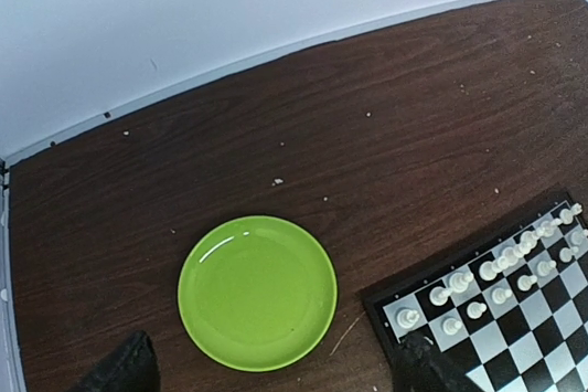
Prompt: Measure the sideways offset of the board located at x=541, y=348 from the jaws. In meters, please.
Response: 0.261 right

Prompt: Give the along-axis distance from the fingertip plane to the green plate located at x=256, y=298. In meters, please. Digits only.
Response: 0.192

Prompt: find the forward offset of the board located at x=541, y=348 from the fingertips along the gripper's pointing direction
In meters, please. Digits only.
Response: 0.107

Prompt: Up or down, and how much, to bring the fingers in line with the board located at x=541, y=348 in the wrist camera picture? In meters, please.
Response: 0.190 down

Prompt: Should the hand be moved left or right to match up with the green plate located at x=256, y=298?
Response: left

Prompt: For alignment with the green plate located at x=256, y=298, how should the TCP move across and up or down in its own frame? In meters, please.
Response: 0.018 left, 0.173 down

